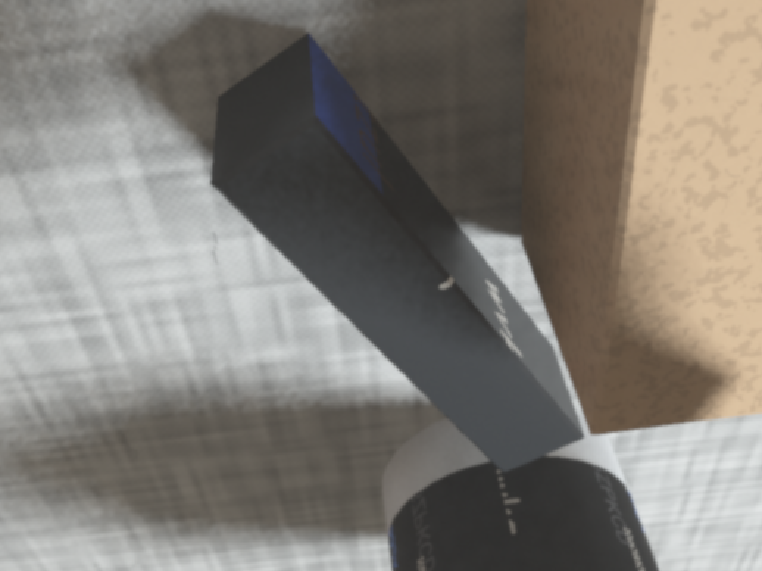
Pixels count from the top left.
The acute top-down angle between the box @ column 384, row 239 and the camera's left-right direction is 57°.
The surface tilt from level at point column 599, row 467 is 88°.
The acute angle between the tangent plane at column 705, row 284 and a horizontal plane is 0°.
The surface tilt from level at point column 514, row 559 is 90°.
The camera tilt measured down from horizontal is 47°.
